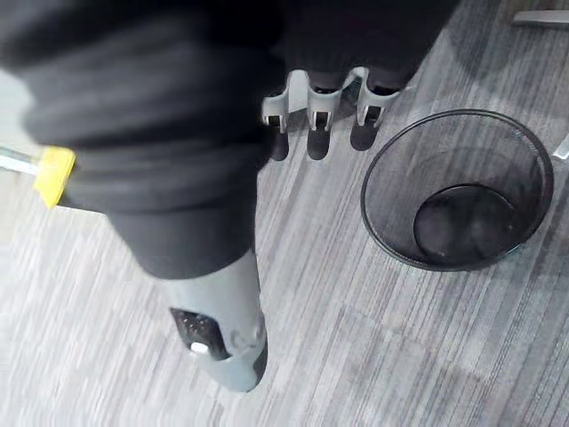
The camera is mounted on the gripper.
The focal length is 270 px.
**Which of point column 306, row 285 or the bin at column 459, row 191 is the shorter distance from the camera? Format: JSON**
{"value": "bin at column 459, row 191"}

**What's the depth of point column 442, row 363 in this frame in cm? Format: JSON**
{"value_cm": 49.3}

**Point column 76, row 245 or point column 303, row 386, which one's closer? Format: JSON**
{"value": "point column 303, row 386"}

